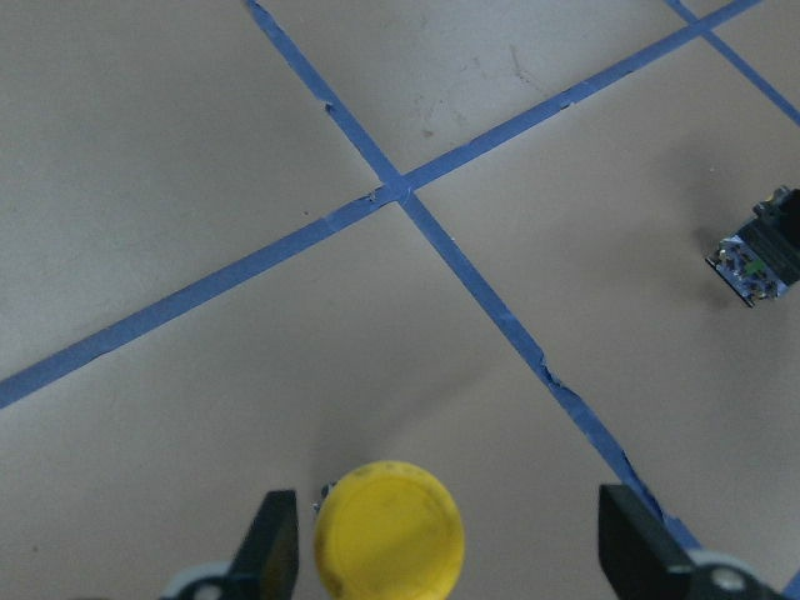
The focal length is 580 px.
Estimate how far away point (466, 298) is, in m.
0.266
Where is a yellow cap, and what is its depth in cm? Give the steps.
Location: (390, 531)
Opposite edges: (315, 530), (463, 530)
Apparent size = 463 - 315 = 148 px
Actual size ≈ 4.0 cm
Distance from the camera = focal length · actual size / apparent size = 580 · 4.0 / 148 = 15.7 cm
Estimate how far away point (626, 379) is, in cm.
26.0
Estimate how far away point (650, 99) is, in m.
0.334
